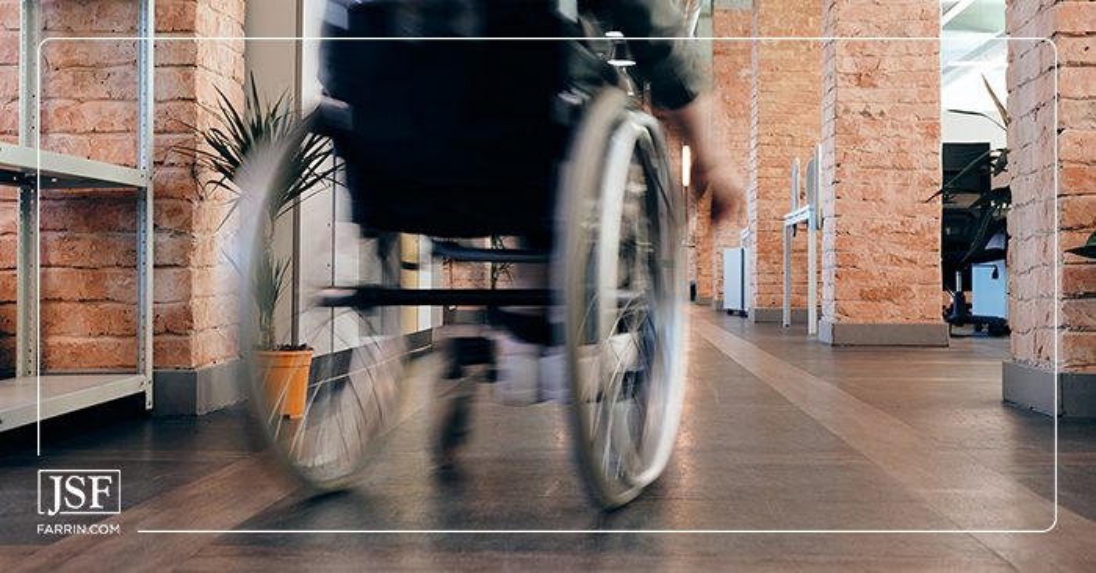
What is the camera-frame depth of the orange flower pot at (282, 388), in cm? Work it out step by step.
Opposite edges: (290, 349), (291, 419)
Actual size across the view ≈ 13.2 cm
Apparent size = sqrt((291 - 290)^2 + (419 - 349)^2) = 70 px
Focal length ≈ 950 px
Depth = focal length * actual size / apparent size = 950 * 13.2 / 70 = 179.1 cm
